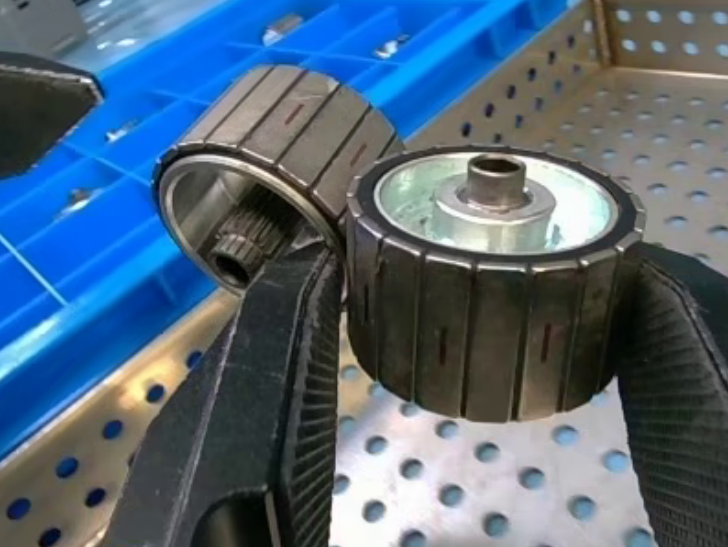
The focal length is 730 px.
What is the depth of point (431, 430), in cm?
20.3
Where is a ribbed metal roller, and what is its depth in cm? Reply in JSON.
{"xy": [494, 265], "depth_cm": 7.7}
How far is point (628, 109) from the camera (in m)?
0.309
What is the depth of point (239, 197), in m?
0.114
